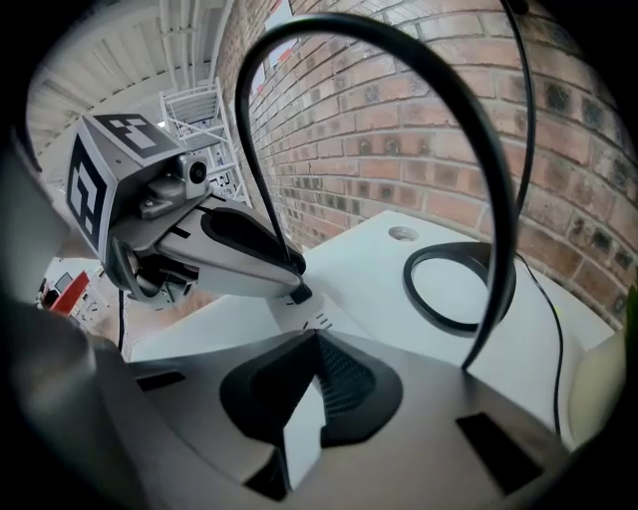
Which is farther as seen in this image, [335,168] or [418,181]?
[335,168]

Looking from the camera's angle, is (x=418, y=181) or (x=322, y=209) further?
(x=322, y=209)

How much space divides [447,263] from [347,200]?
354mm

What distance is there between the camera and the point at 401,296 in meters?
0.16

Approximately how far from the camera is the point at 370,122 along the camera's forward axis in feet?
0.91

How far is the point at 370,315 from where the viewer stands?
0.15 metres

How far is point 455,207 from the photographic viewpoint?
0.753 ft

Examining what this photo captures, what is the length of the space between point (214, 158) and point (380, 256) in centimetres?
226.7

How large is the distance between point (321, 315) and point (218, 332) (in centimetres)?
12.9

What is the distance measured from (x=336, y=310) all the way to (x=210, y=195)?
155 mm

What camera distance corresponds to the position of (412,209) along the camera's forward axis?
311mm

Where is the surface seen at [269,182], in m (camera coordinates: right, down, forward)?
(-0.320, -0.481, 0.925)

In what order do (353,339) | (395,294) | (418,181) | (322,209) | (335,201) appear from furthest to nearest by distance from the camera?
(322,209) → (335,201) → (418,181) → (395,294) → (353,339)

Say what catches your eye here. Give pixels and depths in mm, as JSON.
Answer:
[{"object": "power strip", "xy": [316, 322], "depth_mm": 123}]

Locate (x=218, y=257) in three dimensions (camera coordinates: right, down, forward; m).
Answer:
(-0.058, 0.002, 0.079)

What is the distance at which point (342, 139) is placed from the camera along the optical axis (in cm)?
36.4

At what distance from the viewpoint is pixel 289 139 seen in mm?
545

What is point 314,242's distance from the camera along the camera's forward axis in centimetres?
78.5
